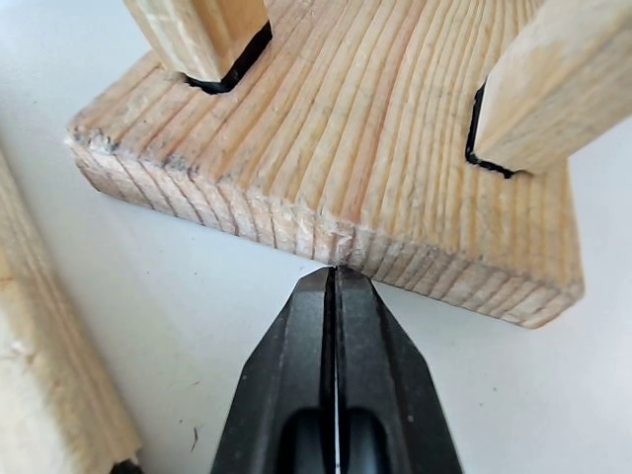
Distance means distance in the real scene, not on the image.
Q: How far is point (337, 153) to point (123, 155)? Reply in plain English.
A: Around 5.9 cm, point to point.
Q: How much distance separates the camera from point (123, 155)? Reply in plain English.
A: I'd say 8.2 cm.
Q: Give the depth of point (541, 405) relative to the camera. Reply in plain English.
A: The camera is 9.1 cm from point (541, 405).
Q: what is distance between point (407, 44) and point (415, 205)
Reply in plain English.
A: About 7.9 cm.
